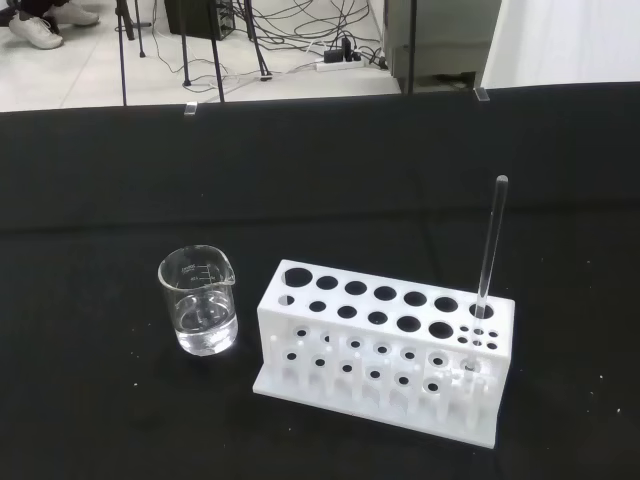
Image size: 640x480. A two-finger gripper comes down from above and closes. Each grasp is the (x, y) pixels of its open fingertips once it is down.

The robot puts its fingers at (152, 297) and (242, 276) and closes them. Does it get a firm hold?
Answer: Yes

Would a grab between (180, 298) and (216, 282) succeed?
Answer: No

